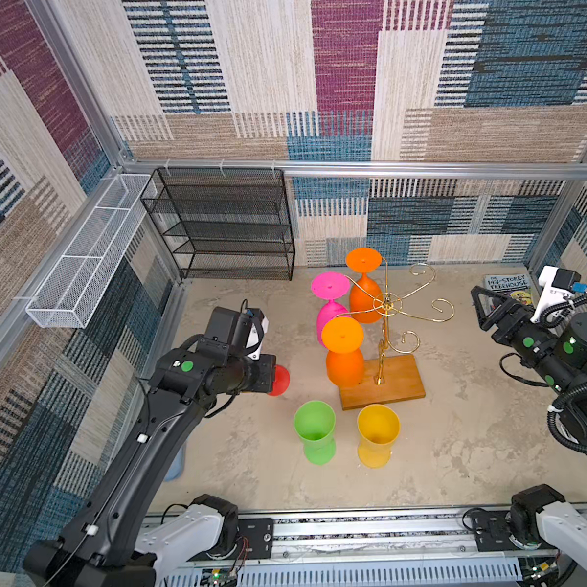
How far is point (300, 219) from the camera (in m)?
1.13
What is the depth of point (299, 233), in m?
1.17
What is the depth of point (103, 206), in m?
0.86
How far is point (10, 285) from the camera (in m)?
0.64
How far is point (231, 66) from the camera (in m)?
0.79
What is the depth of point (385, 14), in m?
0.72
